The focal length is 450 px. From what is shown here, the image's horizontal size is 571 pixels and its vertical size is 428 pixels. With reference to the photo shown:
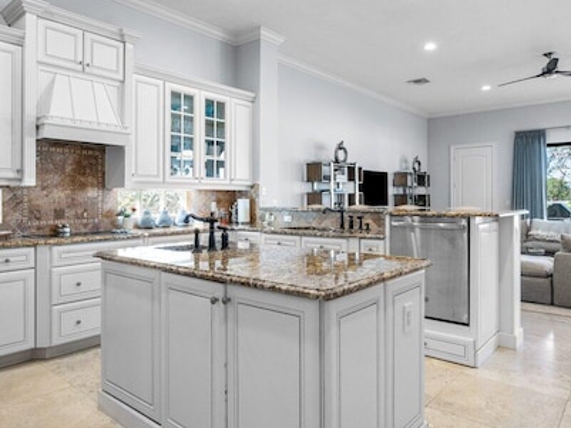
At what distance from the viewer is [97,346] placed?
12.2 feet

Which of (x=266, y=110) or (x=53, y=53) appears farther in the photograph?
(x=266, y=110)

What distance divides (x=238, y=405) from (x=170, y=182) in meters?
2.96

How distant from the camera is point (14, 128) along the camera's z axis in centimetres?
330

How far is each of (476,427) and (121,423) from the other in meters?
1.90

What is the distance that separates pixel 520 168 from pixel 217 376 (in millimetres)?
8584

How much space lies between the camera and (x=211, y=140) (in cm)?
486

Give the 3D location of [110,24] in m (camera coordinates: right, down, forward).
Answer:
(-1.53, -1.65, 3.80)

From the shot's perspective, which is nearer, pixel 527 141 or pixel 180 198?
pixel 180 198

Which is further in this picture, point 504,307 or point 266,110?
point 266,110

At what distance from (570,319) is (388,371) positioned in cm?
359

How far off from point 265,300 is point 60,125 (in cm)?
252

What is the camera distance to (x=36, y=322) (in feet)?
10.7

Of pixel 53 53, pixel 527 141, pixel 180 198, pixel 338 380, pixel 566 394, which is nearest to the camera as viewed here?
pixel 338 380

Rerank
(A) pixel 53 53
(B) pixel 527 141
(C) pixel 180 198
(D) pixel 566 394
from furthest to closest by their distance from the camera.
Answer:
(B) pixel 527 141
(C) pixel 180 198
(A) pixel 53 53
(D) pixel 566 394

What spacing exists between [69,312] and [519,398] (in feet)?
10.4

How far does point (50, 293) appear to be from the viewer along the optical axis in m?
3.32

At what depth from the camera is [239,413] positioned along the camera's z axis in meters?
1.83

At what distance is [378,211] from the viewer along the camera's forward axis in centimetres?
400

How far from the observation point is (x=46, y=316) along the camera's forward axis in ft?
10.9

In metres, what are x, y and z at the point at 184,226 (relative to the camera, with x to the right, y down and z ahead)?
(-1.07, 0.13, 4.70)

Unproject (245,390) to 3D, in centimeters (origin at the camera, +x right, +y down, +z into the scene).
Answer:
(-16, 70, 180)

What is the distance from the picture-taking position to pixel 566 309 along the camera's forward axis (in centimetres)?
496
